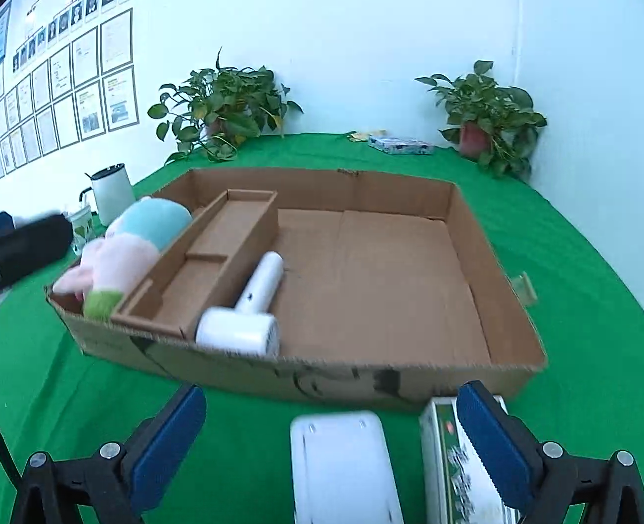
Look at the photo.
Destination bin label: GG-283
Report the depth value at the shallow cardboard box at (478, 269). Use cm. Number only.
35.2

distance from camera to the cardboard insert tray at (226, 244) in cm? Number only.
37.1

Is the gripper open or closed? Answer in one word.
Open

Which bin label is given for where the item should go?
The item should go to the bin labelled GG-283.

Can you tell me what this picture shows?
A gripper faces a table with a green cloth, where an open cardboard box holds a plush toy, a white handheld device and a smaller cardboard tray, with potted plants behind.

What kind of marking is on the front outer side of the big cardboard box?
Dark printed marks

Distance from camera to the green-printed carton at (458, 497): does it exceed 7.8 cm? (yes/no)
Yes.

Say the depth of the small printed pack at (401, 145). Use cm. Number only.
102.8

